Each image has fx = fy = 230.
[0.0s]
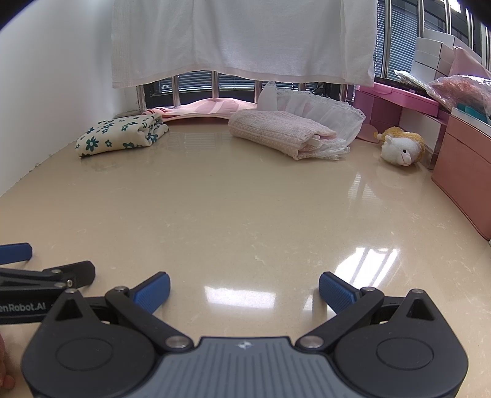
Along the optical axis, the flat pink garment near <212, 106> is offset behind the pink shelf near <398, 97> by 24 cm.
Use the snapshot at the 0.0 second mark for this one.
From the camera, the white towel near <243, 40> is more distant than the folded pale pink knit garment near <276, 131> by 16 cm.
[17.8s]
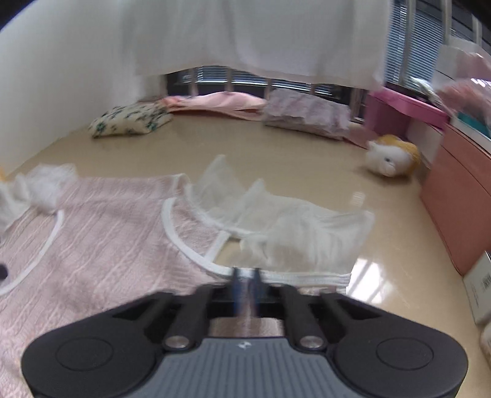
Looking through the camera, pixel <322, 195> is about 27 cm away.
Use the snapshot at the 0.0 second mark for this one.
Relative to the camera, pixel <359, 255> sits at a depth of 18 cm.
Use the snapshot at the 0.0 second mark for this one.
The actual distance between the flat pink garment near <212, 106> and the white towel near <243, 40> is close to 23 cm.
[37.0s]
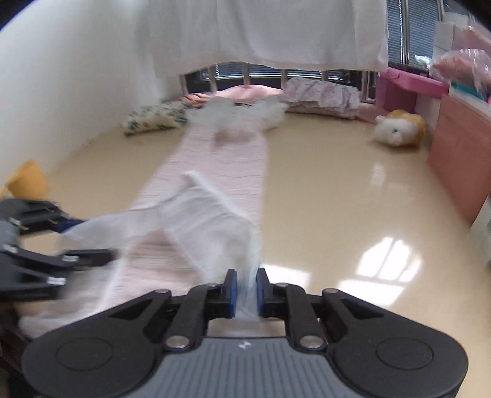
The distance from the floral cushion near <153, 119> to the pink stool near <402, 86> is 59 cm.
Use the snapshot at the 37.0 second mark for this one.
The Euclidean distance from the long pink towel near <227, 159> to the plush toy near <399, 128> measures 31 cm.
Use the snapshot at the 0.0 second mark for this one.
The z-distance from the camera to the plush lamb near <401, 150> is 32 cm.
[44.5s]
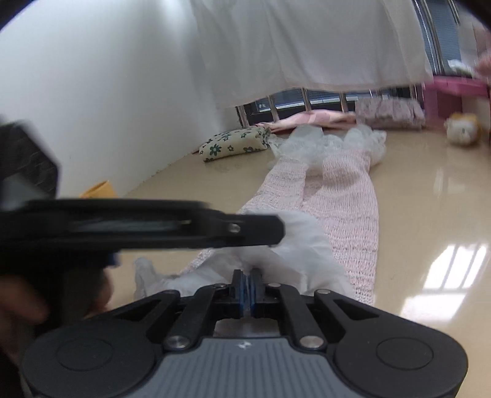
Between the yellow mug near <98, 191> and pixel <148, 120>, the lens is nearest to the yellow mug near <98, 191>.
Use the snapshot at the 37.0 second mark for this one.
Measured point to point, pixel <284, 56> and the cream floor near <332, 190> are 56 cm apart.
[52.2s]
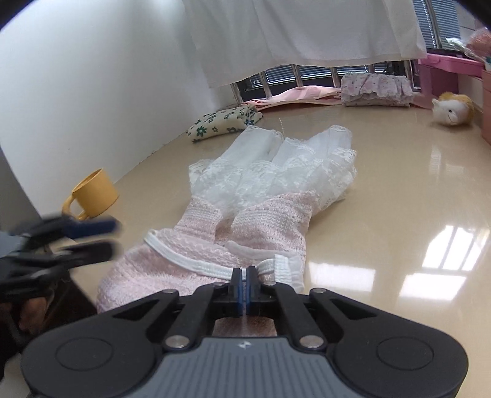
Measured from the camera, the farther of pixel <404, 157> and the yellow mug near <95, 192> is the yellow mug near <95, 192>.
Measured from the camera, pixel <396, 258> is 14 cm away.
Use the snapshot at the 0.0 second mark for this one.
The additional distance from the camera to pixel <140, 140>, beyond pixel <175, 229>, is 16 cm.
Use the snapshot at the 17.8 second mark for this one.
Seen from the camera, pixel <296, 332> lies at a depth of 6 cm.
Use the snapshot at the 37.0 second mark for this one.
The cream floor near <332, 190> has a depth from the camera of 26 cm.
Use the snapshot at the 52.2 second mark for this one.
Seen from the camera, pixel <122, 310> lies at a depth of 7 cm.
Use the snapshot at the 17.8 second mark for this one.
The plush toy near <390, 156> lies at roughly 30 cm from the camera.
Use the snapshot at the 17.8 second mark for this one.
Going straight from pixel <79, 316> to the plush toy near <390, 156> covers 43 cm.
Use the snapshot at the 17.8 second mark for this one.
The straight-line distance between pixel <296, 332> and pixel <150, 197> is 24 cm.
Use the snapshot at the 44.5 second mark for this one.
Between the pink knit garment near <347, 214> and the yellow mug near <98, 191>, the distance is 41 cm.
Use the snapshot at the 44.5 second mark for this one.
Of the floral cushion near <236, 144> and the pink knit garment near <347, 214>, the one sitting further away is the floral cushion.
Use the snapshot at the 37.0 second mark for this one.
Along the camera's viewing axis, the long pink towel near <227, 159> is 33 cm out.
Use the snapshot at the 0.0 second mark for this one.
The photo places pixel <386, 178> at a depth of 30 cm.
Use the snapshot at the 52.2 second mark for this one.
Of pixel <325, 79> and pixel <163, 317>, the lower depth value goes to pixel <163, 317>.
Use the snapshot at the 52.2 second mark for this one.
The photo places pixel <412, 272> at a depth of 13 cm.
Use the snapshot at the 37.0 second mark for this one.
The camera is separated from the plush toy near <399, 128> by 31 cm.
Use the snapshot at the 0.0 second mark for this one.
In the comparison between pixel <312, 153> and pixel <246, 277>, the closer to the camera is pixel <246, 277>.
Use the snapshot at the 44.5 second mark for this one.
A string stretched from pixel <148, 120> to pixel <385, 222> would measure 71 cm.
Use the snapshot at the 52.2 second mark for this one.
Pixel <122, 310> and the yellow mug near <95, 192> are 46 cm apart.
